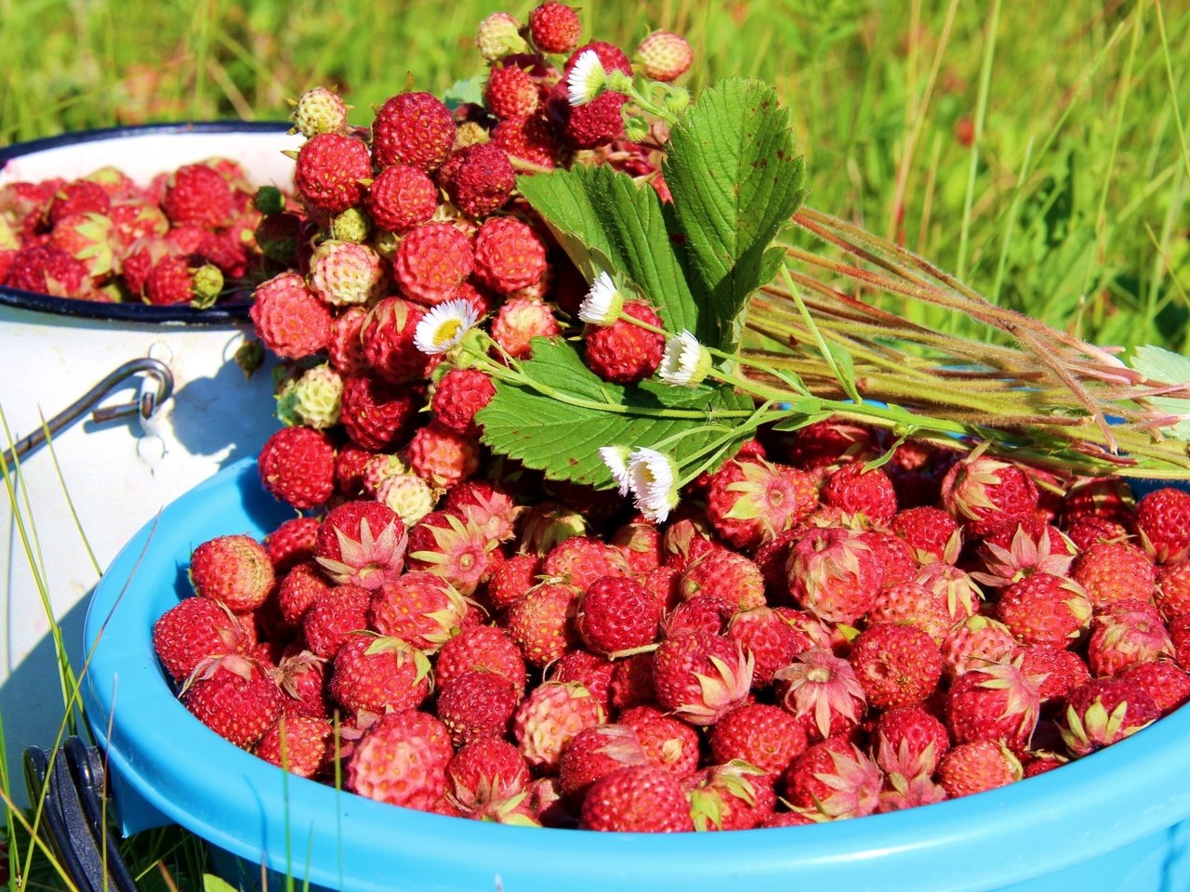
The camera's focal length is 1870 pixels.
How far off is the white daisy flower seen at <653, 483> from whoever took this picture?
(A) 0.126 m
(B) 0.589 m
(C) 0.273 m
C
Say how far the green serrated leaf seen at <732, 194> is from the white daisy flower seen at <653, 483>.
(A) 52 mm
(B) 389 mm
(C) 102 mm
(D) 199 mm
A
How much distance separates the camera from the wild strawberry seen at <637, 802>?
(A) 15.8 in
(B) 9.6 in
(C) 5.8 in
B
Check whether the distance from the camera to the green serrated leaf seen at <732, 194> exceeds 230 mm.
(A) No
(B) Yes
B
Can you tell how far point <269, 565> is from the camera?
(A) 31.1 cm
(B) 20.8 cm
A
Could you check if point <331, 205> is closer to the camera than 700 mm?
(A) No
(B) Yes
B
